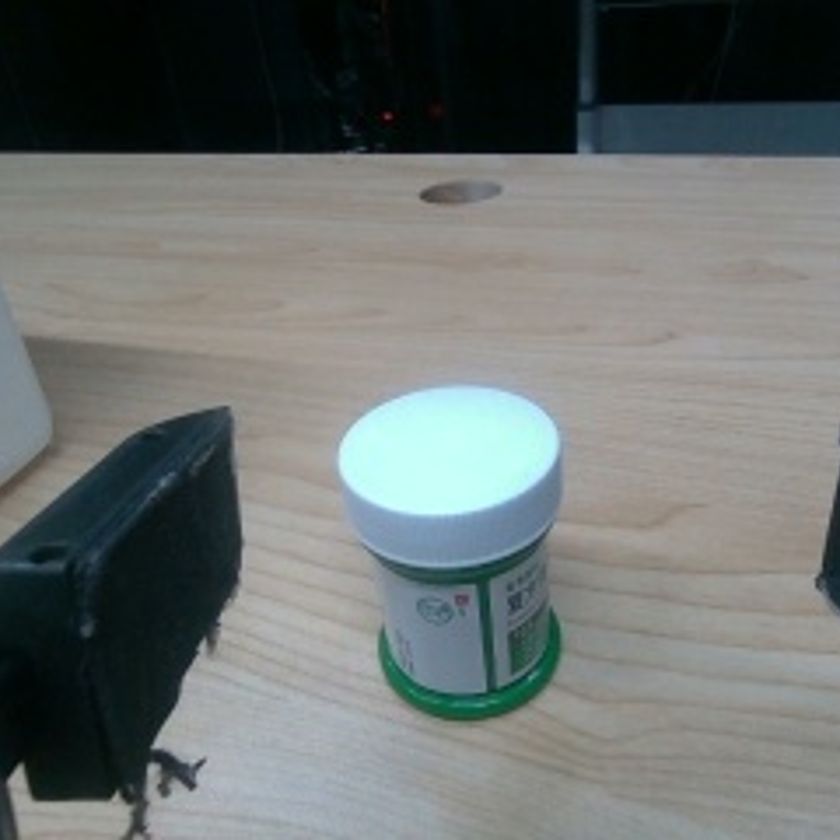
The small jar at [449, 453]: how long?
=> around 0.065 m
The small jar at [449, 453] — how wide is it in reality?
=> around 0.031 m
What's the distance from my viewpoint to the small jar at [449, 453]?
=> around 0.139 m
